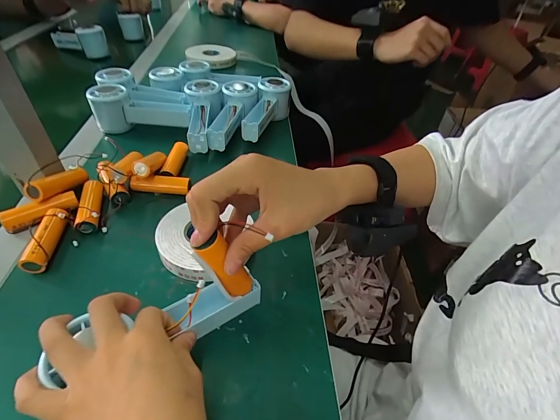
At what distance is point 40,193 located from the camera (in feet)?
1.109

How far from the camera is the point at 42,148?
35.7 centimetres

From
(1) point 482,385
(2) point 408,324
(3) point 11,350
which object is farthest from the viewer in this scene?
(2) point 408,324

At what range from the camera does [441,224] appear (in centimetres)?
36.7

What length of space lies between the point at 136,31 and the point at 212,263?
83.2 cm

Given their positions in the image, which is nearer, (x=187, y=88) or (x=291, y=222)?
(x=291, y=222)

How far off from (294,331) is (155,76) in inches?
18.55

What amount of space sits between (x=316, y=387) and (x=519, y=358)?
14.0 centimetres

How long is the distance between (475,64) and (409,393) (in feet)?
8.779

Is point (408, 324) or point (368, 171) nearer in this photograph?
point (368, 171)

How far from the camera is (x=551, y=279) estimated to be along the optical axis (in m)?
0.189

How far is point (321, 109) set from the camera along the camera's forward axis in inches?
33.17

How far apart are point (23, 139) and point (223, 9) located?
93.0cm

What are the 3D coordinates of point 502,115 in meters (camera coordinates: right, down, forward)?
(0.200, -0.084, 0.282)

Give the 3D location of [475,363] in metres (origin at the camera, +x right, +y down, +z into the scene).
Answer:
(0.127, 0.100, 0.205)

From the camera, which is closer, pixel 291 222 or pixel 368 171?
pixel 291 222

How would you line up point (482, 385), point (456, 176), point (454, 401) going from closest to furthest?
point (482, 385) < point (454, 401) < point (456, 176)

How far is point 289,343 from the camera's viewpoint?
27.6 cm

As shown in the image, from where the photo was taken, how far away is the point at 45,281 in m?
0.300

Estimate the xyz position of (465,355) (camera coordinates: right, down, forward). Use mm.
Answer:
(125, 98, 212)

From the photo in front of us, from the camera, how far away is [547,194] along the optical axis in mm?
221

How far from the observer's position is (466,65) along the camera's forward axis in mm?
2313

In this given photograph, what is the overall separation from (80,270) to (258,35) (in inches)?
37.92
